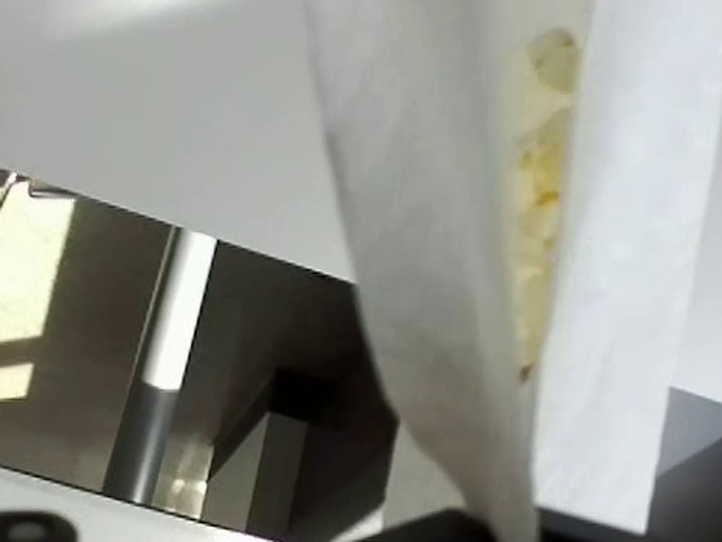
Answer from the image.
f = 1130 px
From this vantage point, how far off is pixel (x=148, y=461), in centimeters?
Approximately 142.6 centimeters.
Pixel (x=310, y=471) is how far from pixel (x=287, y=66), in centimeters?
Straight line: 190.3 centimeters.
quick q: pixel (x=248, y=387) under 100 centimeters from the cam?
no
